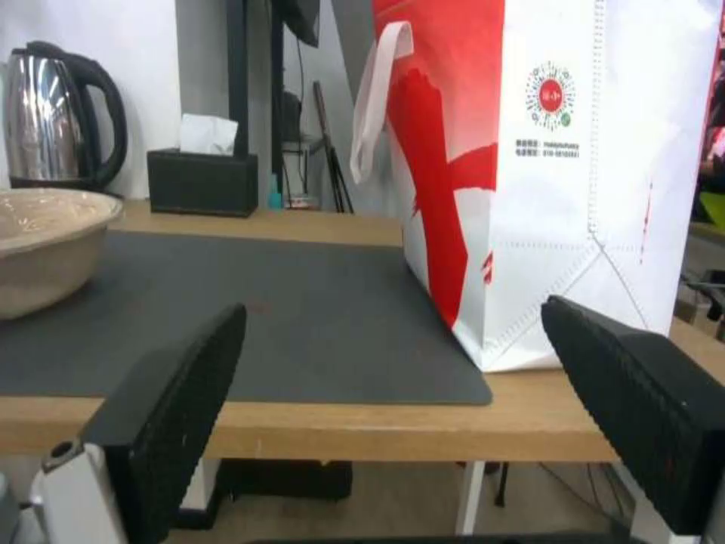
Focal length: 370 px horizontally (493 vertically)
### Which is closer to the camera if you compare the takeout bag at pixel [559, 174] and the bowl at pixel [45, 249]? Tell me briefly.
Looks like the takeout bag.

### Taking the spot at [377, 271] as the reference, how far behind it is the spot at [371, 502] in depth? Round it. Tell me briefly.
68 centimetres more distance.

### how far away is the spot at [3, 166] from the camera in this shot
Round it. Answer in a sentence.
It's roughly 77 centimetres from the lens.

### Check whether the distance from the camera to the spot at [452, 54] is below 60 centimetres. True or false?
true

